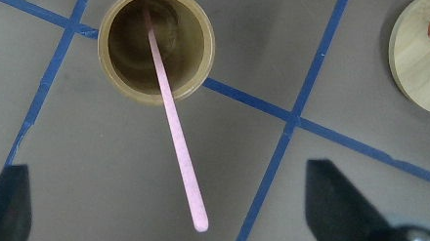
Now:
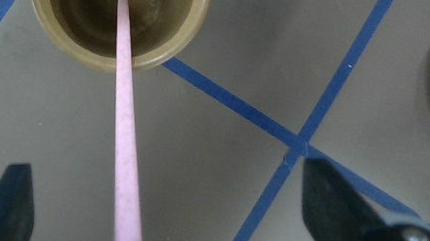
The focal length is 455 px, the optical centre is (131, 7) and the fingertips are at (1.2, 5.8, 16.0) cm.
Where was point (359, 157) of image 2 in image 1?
[339, 120]
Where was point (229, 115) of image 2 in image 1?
[238, 106]
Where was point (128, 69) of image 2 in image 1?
[172, 103]
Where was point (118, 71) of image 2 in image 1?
[166, 106]
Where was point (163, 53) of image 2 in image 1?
[191, 87]
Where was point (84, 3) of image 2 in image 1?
[121, 45]
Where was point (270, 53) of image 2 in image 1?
[262, 55]
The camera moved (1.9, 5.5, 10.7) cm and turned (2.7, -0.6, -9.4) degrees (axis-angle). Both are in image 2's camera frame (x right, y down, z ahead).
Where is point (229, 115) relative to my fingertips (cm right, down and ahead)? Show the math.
In image 1: (238, 106)
Lens distortion: small
Without the rotation = (238, 106) rotated by (-2.7, 0.6, 9.4) degrees = (225, 146)
Parallax in y = 146 - 115 = 31 px
Pixels from centre = 146 - 7 = 139 px
Depth = (focal length * move down - pixels from centre * move ahead) / parallax = (455 * 5.5 - 139 * 10.7) / 31 = (2502.5 - 1487.3) / 31 = 1015.2 / 31 = 32.7 cm
Right of the camera = (x - centre x) * depth / focal length = (229 - 131) * 32.7 / 455 = 7.0 cm
Down from the camera = (y - centre y) * depth / focal length = (115 - 7) * 32.7 / 455 = 7.8 cm
Offset = (right, down, depth) - fingertips = (7.0, 7.8, 32.7) - (1.2, 5.8, 16.0) = (5.8, 2.0, 16.7) cm
Between the fingers? no
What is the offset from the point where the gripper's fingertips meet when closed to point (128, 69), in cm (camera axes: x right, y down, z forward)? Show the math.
In image 1: (172, 103)
Lens distortion: small
Without the rotation = (172, 103) rotated by (-2.7, 0.6, 9.4) degrees = (159, 132)
Parallax in y = 132 - 69 = 63 px
Pixels from centre = 132 - 7 = 125 px
Depth = (focal length * move down - pixels from centre * move ahead) / parallax = (455 * 5.5 - 125 * 10.7) / 63 = (2502.5 - 1337.5) / 63 = 1165 / 63 = 18.5 cm
Right of the camera = (x - centre x) * depth / focal length = (128 - 131) * 18.5 / 455 = -0.1 cm
Down from the camera = (y - centre y) * depth / focal length = (69 - 7) * 18.5 / 455 = 2.5 cm
Offset = (right, down, depth) - fingertips = (-0.1, 2.5, 18.5) - (1.2, 5.8, 16.0) = (-1.3, -3.3, 2.5) cm
Between the fingers? no
